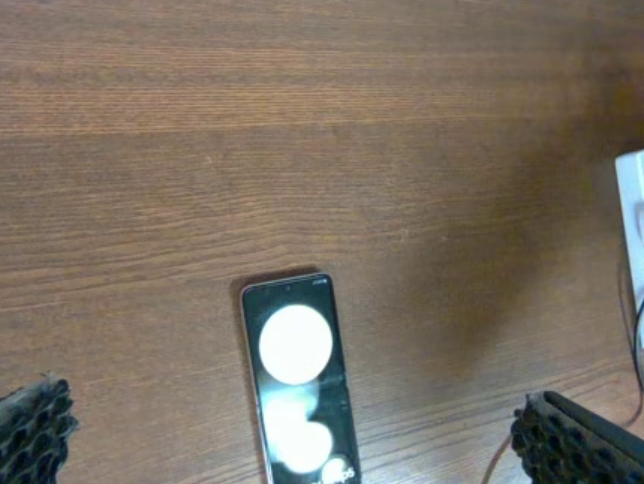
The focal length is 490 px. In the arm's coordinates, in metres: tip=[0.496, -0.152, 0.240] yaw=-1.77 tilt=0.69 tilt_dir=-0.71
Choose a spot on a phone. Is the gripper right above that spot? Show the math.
Phone: at (295, 352)
Going straight down, the gripper lands at: (163, 336)
Gap right in the picture ≈ 0.092 m
Gap up in the picture ≈ -0.012 m
Picture right, in the arm's axes = (cos(yaw), sin(yaw)) = (cos(-1.77), sin(-1.77)) = (-0.198, -0.980)
Picture up, in the arm's axes = (-sin(yaw), cos(yaw)) = (0.980, -0.198)
Move = gap right × picture right + gap up × picture up = 0.092 × (-0.198, -0.980) + (-0.012) × (0.980, -0.198) = (-0.030, -0.088) m
New position = tip + move = (0.496, -0.152) + (-0.030, -0.088) = (0.466, -0.240) m
Distance to move = √((-0.030)² + (-0.088)²) = 0.093 m
Lined up (within 0.02 m)? 0.093 ≥ 0.02, so no
